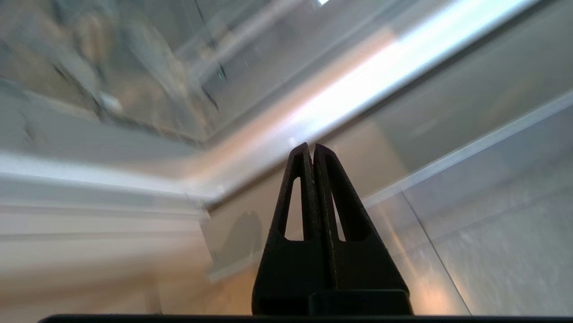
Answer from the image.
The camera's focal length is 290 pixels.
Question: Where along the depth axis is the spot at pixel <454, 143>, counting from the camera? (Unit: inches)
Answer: 7.6

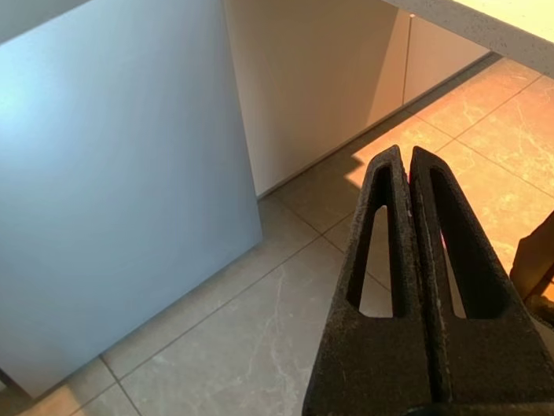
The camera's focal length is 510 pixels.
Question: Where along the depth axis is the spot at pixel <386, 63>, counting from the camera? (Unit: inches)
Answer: 57.0

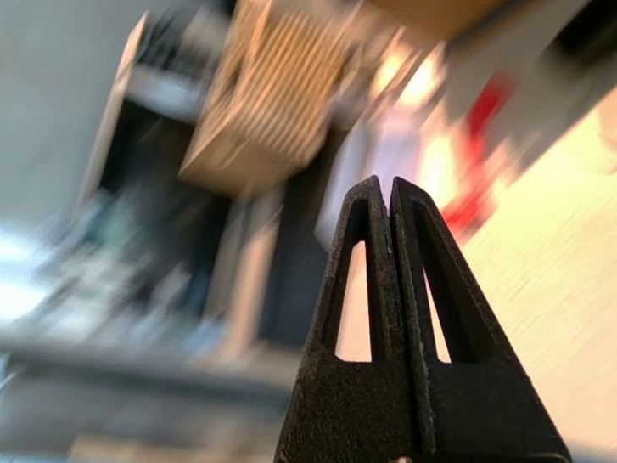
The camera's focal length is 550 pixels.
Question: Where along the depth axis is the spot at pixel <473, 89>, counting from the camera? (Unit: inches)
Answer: 21.4

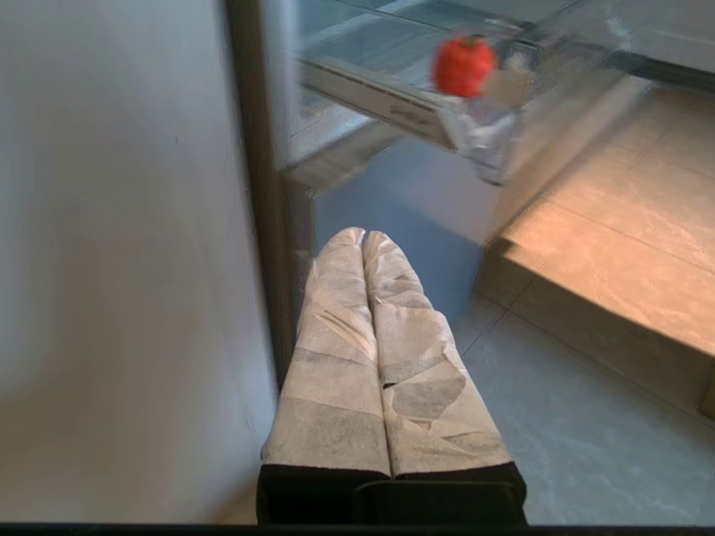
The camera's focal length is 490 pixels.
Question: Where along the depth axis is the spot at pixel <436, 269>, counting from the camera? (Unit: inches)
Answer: 41.3

